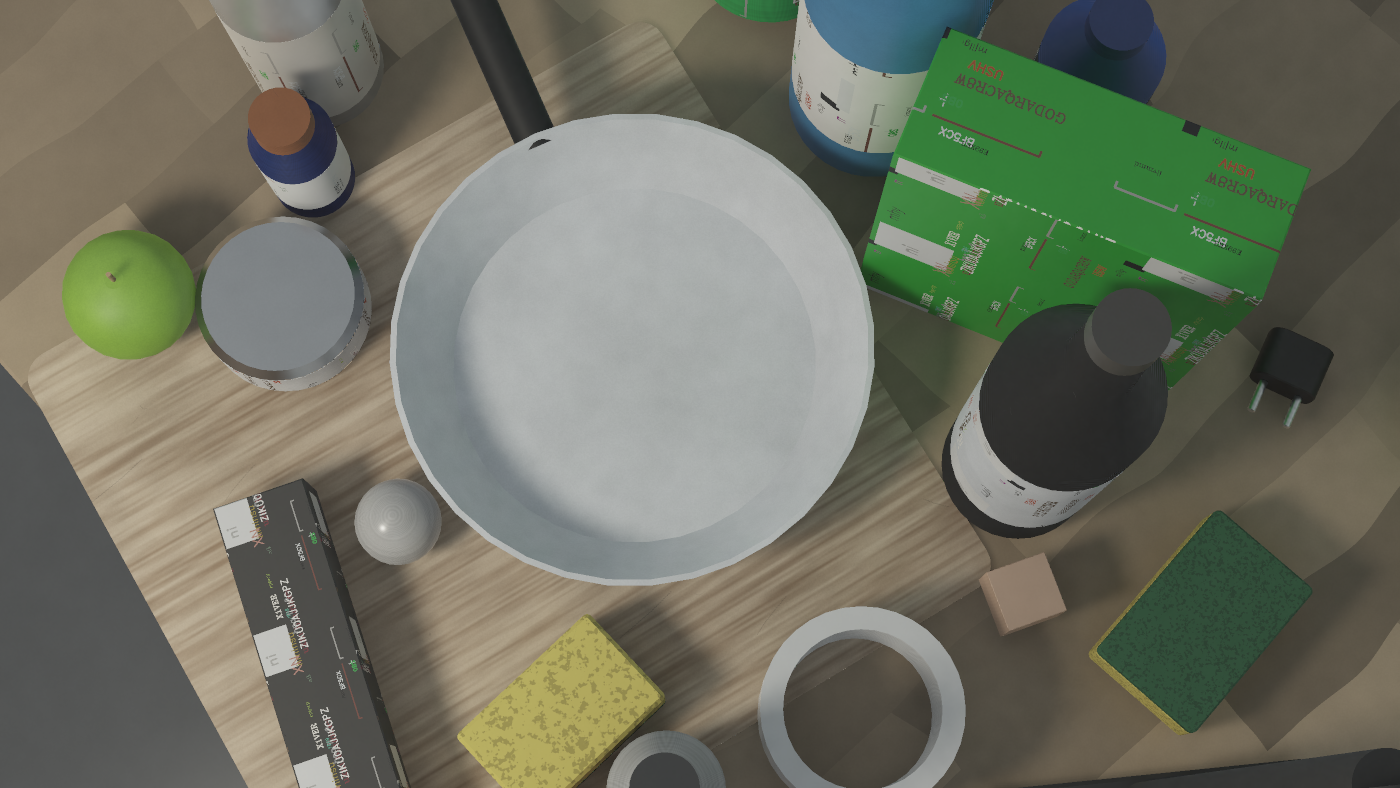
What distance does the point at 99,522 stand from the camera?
1911 millimetres

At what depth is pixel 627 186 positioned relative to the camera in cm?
113.0

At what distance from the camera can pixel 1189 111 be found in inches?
45.09

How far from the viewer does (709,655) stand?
108.6cm

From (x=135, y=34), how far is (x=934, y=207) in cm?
46.2

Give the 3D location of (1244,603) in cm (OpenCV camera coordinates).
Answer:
(26.7, 10.3, 106.3)

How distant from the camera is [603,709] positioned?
1045mm

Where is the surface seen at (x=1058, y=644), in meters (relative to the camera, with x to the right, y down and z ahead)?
(0.180, 0.126, 1.088)

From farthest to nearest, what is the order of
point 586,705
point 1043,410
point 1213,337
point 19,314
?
1. point 19,314
2. point 586,705
3. point 1213,337
4. point 1043,410

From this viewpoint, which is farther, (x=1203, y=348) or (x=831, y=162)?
(x=831, y=162)

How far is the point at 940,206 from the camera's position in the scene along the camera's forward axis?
953 millimetres

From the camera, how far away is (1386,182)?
1138 mm

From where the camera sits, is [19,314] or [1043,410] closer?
[1043,410]

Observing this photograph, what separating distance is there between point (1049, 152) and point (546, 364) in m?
0.31

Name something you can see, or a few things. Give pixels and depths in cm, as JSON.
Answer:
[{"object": "box", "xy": [1071, 204], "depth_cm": 90.9}, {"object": "ball", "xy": [398, 521], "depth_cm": 105.6}]

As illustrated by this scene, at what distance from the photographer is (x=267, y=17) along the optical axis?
996mm

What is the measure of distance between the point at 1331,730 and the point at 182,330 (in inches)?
23.95

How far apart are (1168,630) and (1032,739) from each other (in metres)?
0.09
